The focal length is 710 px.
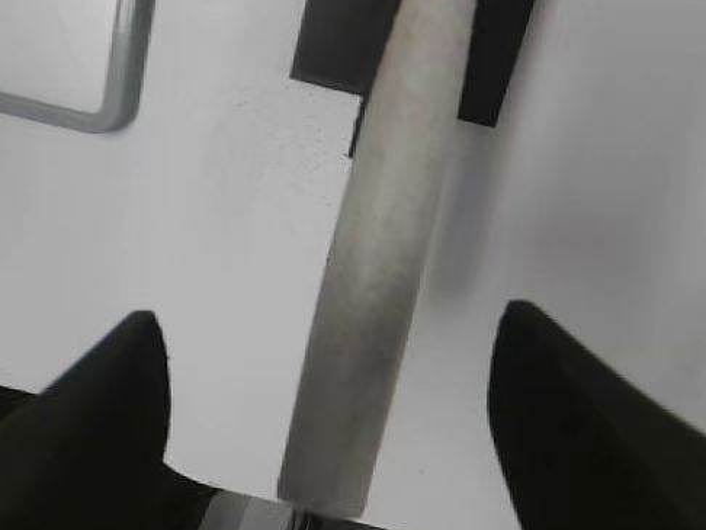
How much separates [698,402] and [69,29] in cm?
28.3

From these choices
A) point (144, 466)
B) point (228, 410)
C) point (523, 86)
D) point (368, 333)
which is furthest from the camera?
point (228, 410)

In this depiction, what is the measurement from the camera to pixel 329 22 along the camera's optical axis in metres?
0.248

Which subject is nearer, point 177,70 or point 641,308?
point 177,70

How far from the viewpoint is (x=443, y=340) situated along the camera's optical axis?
29.3 centimetres

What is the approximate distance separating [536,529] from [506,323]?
0.030m

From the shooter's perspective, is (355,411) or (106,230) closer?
(355,411)

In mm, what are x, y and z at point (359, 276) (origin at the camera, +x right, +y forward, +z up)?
(1, 129, -2)

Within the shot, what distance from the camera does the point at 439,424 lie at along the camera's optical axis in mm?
307

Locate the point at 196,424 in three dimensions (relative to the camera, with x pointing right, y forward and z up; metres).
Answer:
(-0.068, 0.314, -0.069)

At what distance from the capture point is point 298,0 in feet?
0.822

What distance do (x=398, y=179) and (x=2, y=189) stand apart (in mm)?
214

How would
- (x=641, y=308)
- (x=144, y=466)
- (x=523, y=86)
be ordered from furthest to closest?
(x=641, y=308) → (x=523, y=86) → (x=144, y=466)

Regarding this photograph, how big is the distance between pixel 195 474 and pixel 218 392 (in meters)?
0.043

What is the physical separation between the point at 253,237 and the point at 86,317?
0.264ft

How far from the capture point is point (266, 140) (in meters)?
0.268

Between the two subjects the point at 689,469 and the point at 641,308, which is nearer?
the point at 689,469

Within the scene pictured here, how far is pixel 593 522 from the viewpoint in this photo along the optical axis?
0.277 feet

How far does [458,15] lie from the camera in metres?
0.122

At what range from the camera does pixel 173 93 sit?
10.41 inches

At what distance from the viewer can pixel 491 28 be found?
9.65 inches

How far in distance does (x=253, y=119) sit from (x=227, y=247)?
2.08 inches

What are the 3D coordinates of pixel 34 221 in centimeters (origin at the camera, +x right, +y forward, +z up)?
(-12.8, 28.5, 1.8)
